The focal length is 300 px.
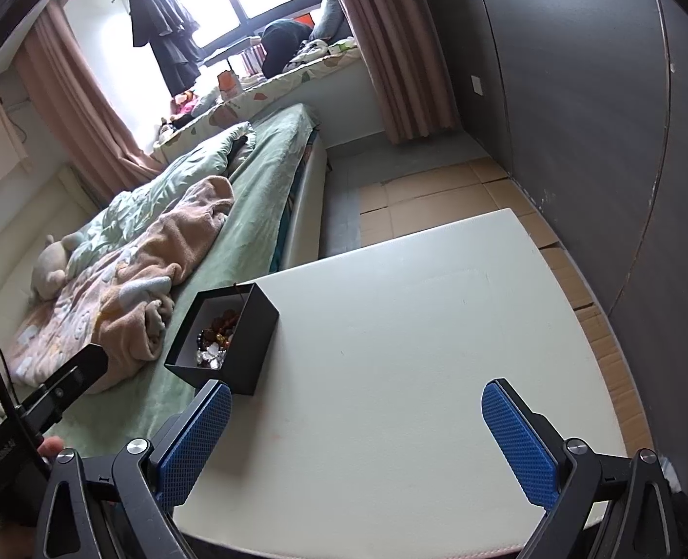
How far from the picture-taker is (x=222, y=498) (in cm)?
22.2

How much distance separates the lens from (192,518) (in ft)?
0.69

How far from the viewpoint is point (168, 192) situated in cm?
85.2

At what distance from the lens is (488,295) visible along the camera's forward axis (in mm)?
278

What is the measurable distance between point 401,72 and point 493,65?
1.934ft

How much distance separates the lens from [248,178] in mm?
821

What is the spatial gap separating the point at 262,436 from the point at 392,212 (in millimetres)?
1069

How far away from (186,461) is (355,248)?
1.08 metres

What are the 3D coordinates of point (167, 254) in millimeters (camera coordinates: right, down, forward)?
(-364, -55, 544)

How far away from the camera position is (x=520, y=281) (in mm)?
270

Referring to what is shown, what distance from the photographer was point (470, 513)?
0.15 meters

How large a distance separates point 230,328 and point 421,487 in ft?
0.91

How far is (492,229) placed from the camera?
0.33 m

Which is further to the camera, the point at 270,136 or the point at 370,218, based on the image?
the point at 370,218

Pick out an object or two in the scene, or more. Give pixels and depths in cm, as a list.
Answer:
- beads (217, 336): 33.7 cm

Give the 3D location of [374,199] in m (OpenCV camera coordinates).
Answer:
(0.136, -0.363, 1.322)

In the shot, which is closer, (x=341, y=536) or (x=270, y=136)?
(x=341, y=536)

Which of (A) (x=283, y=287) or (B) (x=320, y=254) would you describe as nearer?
(A) (x=283, y=287)
